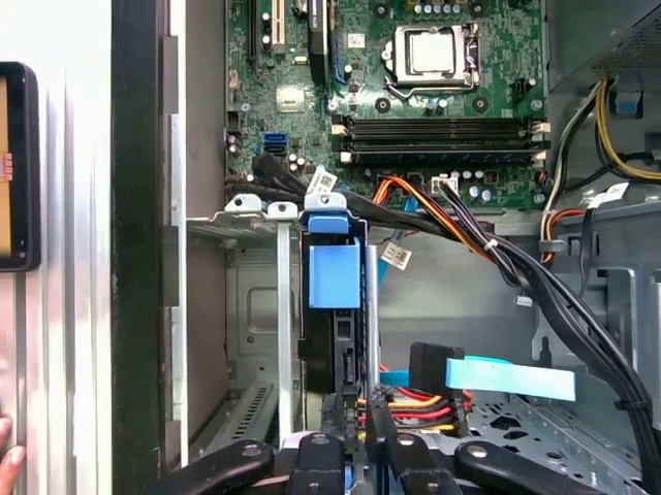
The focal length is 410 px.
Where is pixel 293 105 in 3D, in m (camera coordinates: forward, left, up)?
(0.311, 0.028, 0.112)

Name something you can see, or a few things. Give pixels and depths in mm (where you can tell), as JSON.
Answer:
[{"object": "cables", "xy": [434, 387]}, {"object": "drive cage", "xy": [253, 310], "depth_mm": 322}]

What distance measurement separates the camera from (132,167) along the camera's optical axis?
15.3 cm

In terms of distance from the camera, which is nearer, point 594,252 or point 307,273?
point 307,273

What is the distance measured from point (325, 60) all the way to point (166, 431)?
227 mm

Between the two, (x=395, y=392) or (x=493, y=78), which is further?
(x=493, y=78)

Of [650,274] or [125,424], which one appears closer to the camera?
[125,424]

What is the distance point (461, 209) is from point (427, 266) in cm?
7.6

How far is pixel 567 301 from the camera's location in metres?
0.229

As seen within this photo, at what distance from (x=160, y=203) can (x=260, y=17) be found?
0.224 meters

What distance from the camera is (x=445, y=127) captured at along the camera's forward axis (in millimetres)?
306

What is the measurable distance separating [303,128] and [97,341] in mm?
237

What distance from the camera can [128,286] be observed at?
0.500ft

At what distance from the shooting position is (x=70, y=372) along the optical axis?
0.329 m

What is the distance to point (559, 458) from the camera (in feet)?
0.736

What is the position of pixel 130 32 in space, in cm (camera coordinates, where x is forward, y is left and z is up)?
(15.4, 7.6, 8.4)

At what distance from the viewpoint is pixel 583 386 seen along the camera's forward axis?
10.91 inches

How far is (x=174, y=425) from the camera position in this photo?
0.518ft
